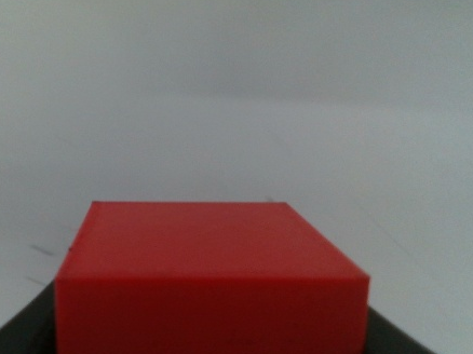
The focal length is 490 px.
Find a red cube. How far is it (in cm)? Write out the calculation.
Location: (211, 290)
Opposite edges: (55, 289), (367, 289)
Size in the image = 367 - 55 = 312 px
Actual size: about 6.1 cm
Depth = focal length * actual size / size in the image = 490 * 6.1 / 312 = 9.6 cm
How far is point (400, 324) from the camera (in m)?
0.250
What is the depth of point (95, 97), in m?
0.235
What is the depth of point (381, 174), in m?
0.246
